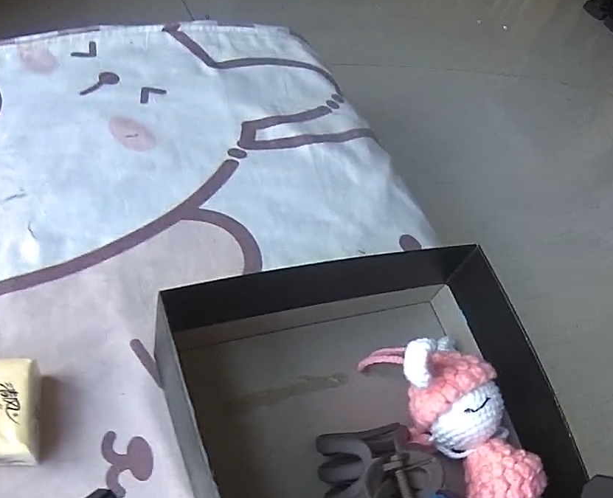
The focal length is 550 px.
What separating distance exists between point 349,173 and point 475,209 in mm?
361

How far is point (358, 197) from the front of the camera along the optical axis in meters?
0.43

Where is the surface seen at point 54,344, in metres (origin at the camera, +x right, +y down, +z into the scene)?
(-0.147, 0.051, 0.295)

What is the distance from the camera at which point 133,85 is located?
1.486 feet

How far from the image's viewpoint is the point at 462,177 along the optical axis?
2.571 feet

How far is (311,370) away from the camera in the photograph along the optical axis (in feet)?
1.07

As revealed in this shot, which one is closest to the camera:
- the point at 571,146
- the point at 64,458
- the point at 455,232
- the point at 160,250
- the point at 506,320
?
the point at 64,458

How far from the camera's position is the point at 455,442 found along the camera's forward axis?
28.3cm

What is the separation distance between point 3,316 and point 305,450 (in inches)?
7.86

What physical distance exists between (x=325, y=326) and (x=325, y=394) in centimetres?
4.6

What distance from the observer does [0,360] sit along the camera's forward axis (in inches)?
10.13

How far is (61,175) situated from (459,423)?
315mm

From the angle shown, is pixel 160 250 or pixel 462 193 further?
pixel 462 193

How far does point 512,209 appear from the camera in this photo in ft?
2.54

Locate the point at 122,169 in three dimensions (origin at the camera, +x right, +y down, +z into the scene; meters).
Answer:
(-0.133, -0.063, 0.390)

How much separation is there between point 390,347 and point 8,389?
0.23 m

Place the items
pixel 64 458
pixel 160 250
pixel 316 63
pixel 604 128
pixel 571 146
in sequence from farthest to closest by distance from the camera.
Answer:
pixel 604 128 → pixel 571 146 → pixel 316 63 → pixel 160 250 → pixel 64 458

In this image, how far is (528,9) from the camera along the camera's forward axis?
1.38m

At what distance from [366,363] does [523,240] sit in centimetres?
49.9

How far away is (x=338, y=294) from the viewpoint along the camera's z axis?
32.5cm

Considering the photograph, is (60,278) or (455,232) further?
(455,232)

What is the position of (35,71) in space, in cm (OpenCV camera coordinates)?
(-23.5, -17.1, 43.5)

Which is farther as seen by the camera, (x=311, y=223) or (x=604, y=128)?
(x=604, y=128)
